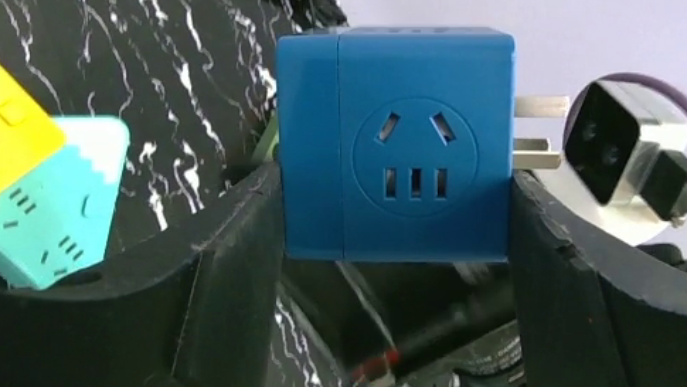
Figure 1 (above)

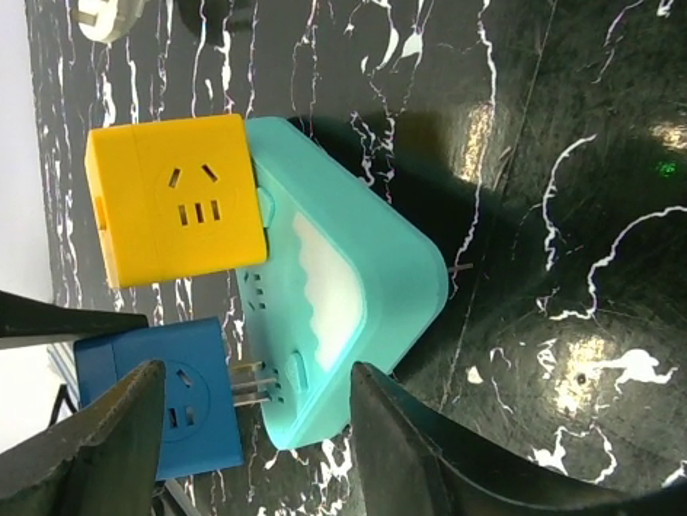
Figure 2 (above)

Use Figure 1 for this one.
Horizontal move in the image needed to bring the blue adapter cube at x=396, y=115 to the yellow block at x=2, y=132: left.
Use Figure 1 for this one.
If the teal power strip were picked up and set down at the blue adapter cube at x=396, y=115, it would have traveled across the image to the right.
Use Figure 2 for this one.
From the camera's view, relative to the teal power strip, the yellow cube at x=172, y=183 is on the left.
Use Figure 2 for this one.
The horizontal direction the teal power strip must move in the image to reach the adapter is left.
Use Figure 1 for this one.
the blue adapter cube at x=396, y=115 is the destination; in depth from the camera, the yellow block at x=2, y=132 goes closer
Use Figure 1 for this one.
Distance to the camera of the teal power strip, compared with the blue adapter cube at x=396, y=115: farther.
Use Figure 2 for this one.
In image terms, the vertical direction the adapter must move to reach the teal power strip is up.
